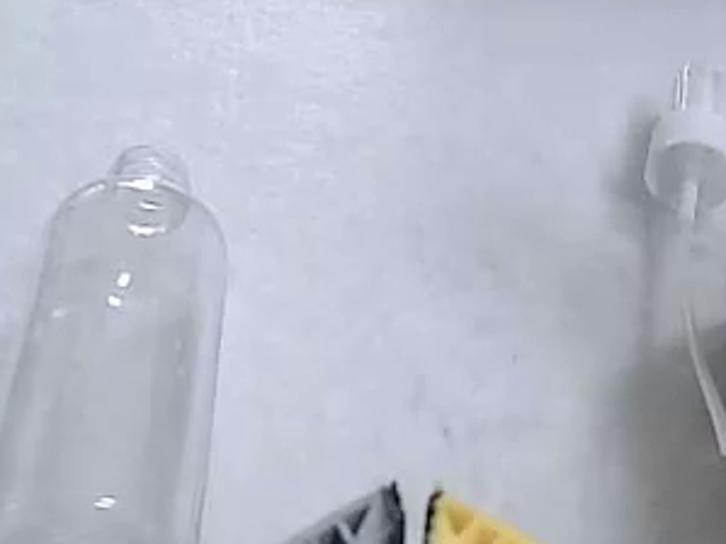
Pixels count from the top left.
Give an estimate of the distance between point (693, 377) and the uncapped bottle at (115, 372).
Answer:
Roughly 13.7 cm.
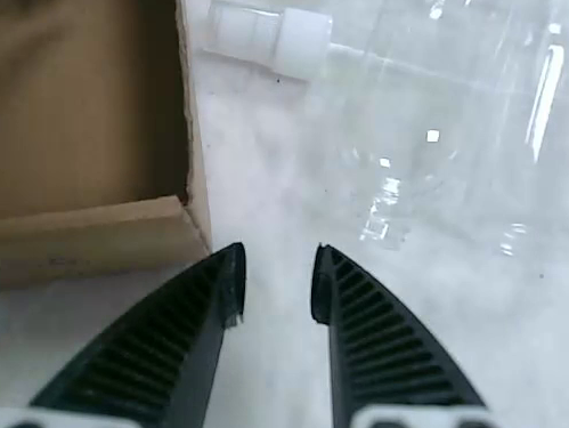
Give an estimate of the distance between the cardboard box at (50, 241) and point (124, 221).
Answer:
Roughly 2.1 cm.
